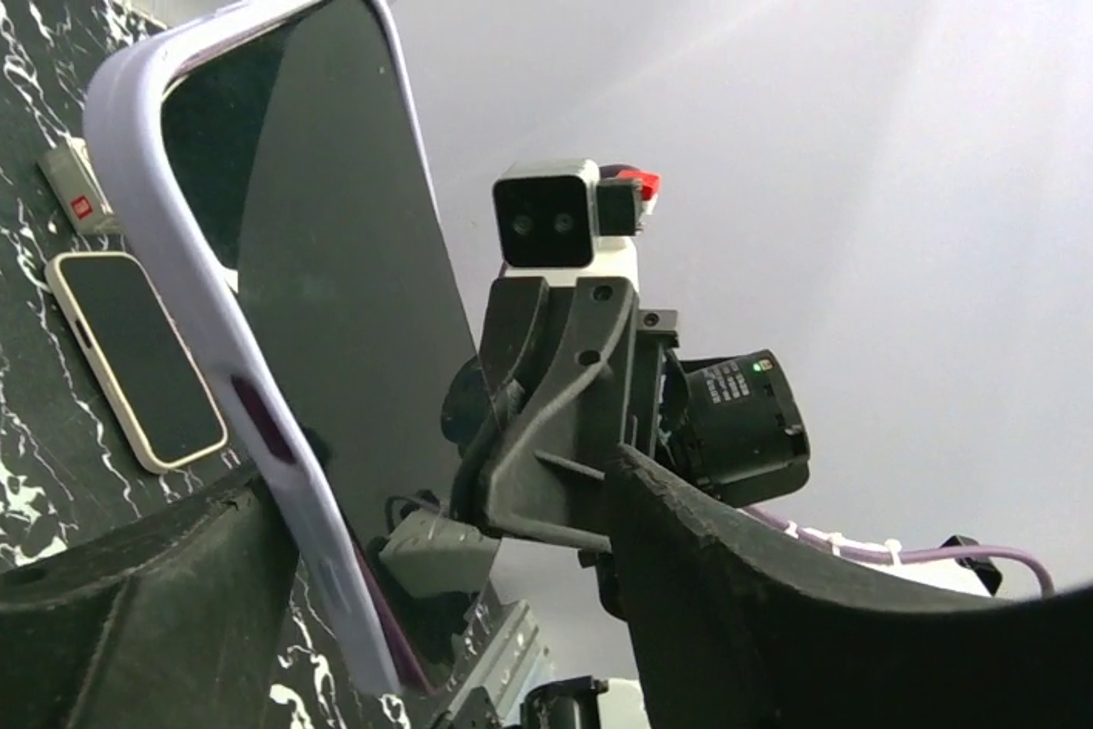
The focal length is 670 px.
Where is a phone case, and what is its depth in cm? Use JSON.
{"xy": [138, 73], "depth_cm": 7.9}
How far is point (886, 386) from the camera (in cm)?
66.8
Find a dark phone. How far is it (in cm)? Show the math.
Location: (152, 382)
Edge pixels: (86, 254), (191, 459)
Size in the image = √((191 − 86)² + (459 − 254)²) = 230 px
Physical size ≈ 14.9 cm
Depth = focal length × physical size ÷ size in the image = 670 × 14.9 ÷ 230 = 43.4 cm
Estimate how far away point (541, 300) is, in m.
0.26
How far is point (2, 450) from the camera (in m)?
0.34
